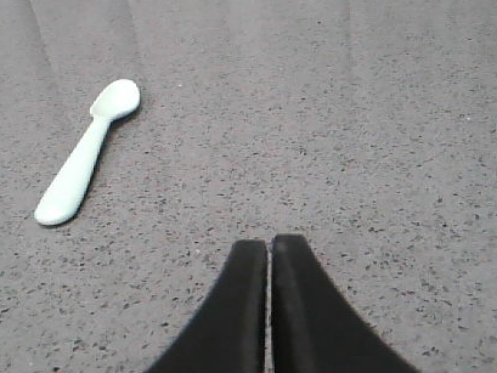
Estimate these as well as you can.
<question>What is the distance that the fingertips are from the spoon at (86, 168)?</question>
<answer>0.246 m</answer>
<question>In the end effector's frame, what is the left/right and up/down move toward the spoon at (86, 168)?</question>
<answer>0.097 m to the left, 0.077 m down</answer>
